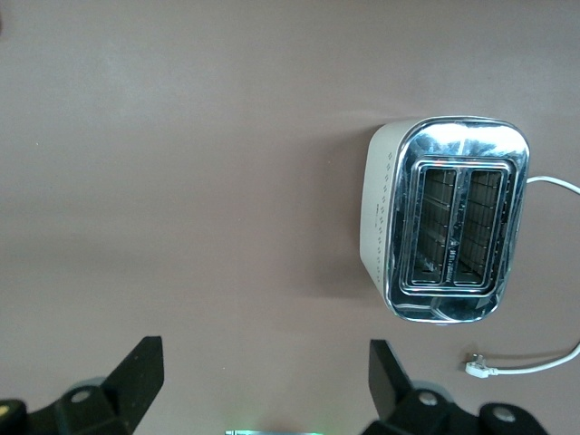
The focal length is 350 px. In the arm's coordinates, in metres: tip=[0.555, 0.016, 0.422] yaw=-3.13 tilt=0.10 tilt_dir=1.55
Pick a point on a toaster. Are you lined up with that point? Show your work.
Toaster: pixel (444, 189)
Where the gripper would land: (283, 201)
Error right in the picture ≈ 0.191 m
Error up in the picture ≈ 0.038 m
Picture right, in the arm's axes = (cos(yaw), sin(yaw)) = (cos(-3.13), sin(-3.13)) = (-1.000, -0.012)
Picture up, in the arm's axes = (-sin(yaw), cos(yaw)) = (0.012, -1.000)
Move = error right * picture right + error up * picture up = 0.191 * (-1.000, -0.012) + 0.038 * (0.012, -1.000) = (-0.191, -0.040) m
Goal = tip + move = (0.555, 0.016) + (-0.191, -0.040) = (0.364, -0.024) m
Length of the move = sqrt((-0.191)^2 + (-0.040)^2) = 0.195 m
Lined up (within 0.02 m)? 0.195 >= 0.02, so no
